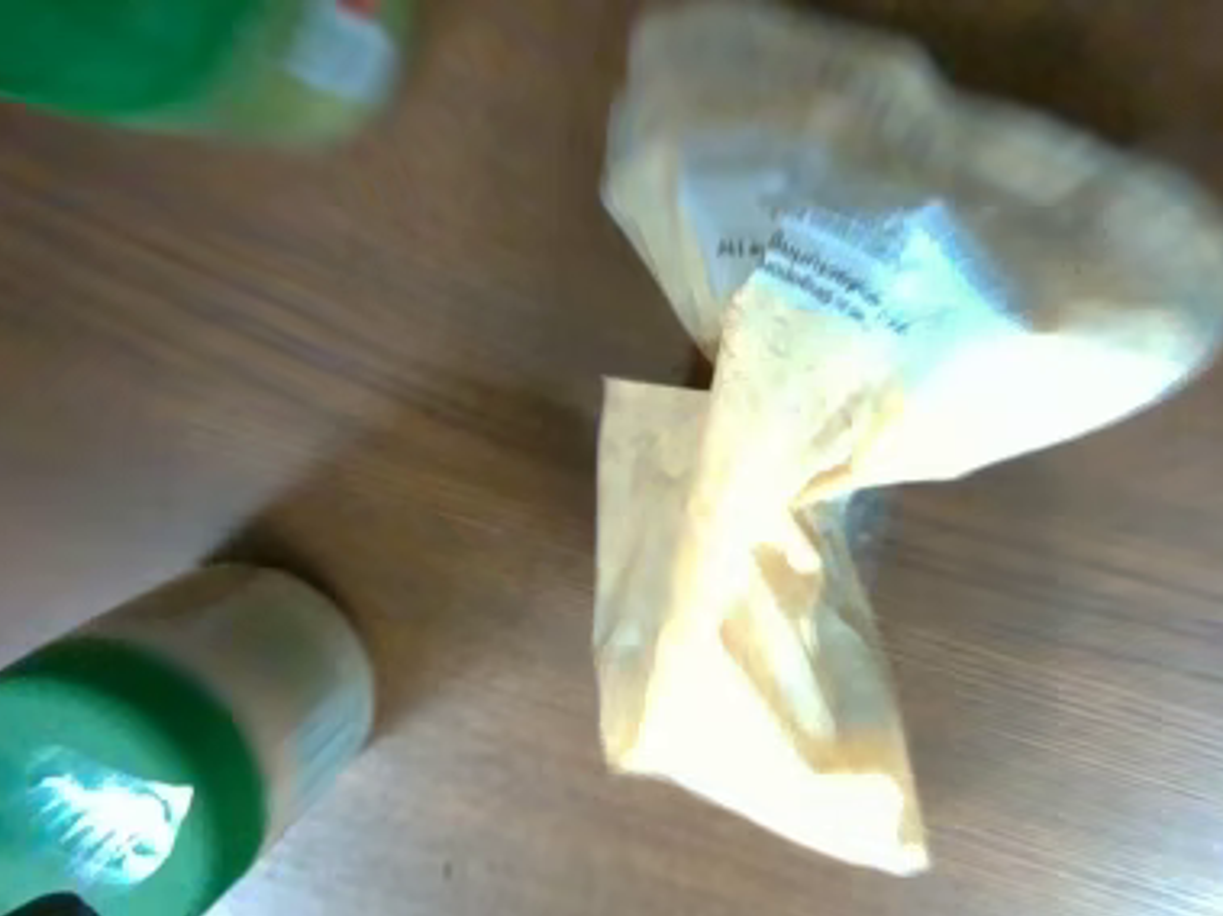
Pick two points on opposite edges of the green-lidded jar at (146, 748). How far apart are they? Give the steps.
True span ≈ 6.1 cm
Opposite edges: (45, 647), (257, 859)
Span in the image = √((257 - 45)² + (859 - 647)²) = 300 px
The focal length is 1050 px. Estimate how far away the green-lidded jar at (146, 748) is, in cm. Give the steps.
Distance = focal length × true span / span in the image = 1050 × 6.1 / 300 = 21.4 cm
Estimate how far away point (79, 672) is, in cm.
20.7
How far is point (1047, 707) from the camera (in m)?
0.275
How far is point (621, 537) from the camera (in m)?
0.217
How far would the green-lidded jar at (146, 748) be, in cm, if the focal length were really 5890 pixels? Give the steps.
Distance = focal length × true span / span in the image = 5890 × 6.1 / 300 = 119.8 cm
